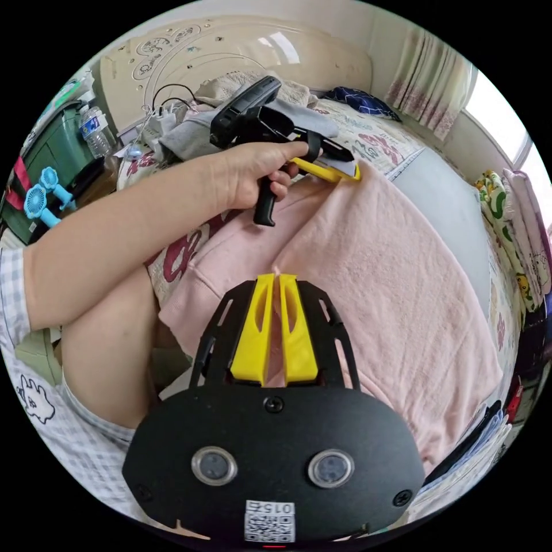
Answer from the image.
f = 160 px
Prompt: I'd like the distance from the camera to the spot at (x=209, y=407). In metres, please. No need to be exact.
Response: 0.04 m.

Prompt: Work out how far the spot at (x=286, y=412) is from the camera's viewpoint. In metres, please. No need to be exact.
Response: 0.04 m.

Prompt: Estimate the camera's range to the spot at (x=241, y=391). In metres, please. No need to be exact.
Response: 0.05 m.

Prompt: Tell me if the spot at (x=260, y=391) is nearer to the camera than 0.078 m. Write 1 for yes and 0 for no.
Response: 1

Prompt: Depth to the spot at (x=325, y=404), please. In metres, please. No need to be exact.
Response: 0.04 m.

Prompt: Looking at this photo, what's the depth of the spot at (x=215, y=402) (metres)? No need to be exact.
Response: 0.04 m.

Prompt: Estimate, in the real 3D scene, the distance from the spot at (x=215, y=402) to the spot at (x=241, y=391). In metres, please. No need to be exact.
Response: 0.01 m.

